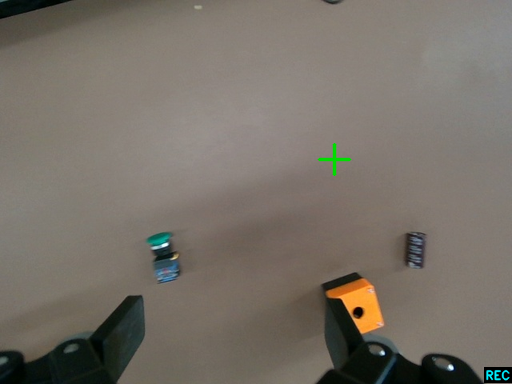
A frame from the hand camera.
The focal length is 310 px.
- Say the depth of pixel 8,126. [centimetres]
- ~49.0 cm
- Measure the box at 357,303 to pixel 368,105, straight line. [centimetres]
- ~33.6 cm
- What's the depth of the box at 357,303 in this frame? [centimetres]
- ~51.2 cm
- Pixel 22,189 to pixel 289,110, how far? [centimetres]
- ~46.1 cm
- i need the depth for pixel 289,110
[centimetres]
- ~52.4 cm
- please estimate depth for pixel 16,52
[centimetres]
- ~47.8 cm
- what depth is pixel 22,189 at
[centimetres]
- ~50.4 cm
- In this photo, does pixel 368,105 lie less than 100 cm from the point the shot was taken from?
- yes
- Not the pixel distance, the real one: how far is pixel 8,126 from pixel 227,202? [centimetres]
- ~37.0 cm
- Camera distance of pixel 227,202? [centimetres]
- ~53.5 cm
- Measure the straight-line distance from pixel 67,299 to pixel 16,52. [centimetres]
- ~41.0 cm
